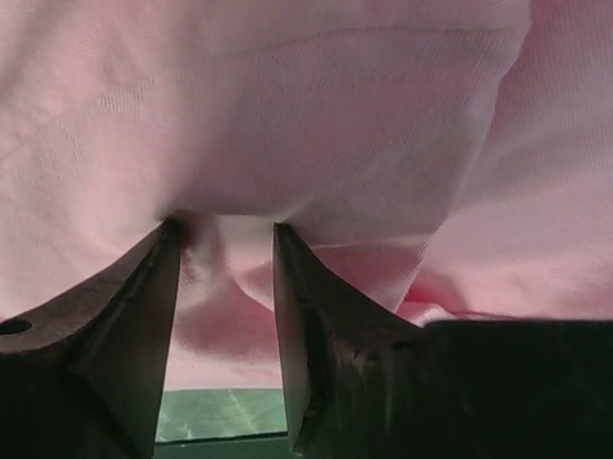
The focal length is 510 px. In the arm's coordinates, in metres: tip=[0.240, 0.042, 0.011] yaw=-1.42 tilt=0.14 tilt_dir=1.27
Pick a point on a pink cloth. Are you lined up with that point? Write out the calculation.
Pink cloth: pixel (206, 18)
Going straight down, the gripper lands at: (224, 234)
Error right in the picture: about -0.002 m
Error up in the picture: about 0.069 m
Picture right, in the arm's axes = (cos(yaw), sin(yaw)) = (cos(-1.42), sin(-1.42)) = (0.150, -0.989)
Picture up, in the arm's axes = (-sin(yaw), cos(yaw)) = (0.989, 0.150)
Move = error right * picture right + error up * picture up = -0.002 * (0.150, -0.989) + 0.069 * (0.989, 0.150) = (0.068, 0.012) m
New position = tip + move = (0.240, 0.042) + (0.068, 0.012) = (0.308, 0.054) m
Length of the move = sqrt(0.068^2 + 0.012^2) = 0.069 m
Lined up (within 0.02 m)? 0.069 >= 0.02, so no
